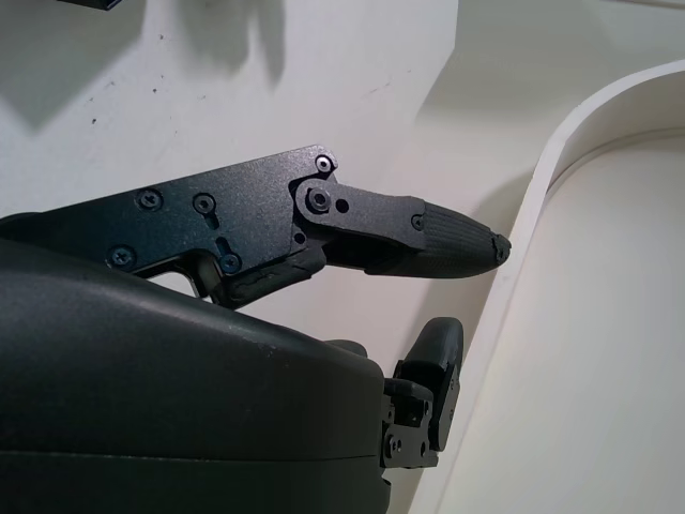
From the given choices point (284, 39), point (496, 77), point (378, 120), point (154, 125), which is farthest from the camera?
point (496, 77)

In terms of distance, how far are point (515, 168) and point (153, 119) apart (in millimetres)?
994

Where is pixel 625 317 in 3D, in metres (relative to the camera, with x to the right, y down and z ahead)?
(0.551, 0.119, 0.839)

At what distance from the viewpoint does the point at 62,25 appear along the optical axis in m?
0.218

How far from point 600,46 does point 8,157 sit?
154.7cm

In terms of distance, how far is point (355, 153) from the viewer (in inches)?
24.97

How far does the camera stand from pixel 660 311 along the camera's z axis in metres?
0.838

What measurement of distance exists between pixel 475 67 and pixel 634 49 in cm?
48.4

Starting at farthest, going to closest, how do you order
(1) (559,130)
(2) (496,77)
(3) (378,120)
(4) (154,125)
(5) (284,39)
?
(2) (496,77) → (1) (559,130) → (3) (378,120) → (5) (284,39) → (4) (154,125)

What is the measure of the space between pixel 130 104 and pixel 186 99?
49 mm

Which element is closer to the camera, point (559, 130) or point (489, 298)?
point (489, 298)

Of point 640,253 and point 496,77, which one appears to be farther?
point 496,77

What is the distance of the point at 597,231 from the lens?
0.956m

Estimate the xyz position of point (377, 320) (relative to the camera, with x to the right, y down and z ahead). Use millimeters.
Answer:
(55, 132, 893)

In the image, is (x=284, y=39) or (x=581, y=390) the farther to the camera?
(x=581, y=390)

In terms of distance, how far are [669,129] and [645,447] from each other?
0.829 metres

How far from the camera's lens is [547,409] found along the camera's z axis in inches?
30.04

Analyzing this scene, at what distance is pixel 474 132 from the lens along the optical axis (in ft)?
3.802

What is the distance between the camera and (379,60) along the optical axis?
601 mm

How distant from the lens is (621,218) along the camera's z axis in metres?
0.969

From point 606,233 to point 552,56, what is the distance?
0.651 meters

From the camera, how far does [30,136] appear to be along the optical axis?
0.222 m

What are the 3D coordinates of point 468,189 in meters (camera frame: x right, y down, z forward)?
(0.298, -0.176, 1.073)
